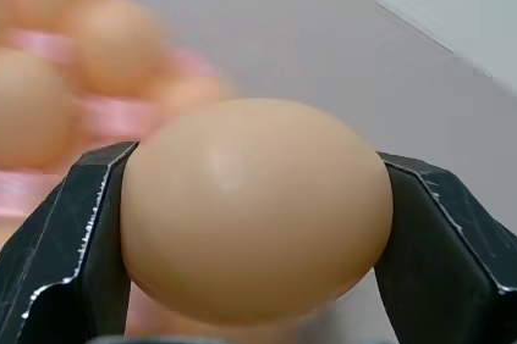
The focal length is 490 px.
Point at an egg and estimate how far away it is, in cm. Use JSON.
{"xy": [254, 206], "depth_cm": 7.2}
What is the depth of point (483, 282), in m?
0.061
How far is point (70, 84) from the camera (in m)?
0.172
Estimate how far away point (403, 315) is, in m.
0.078
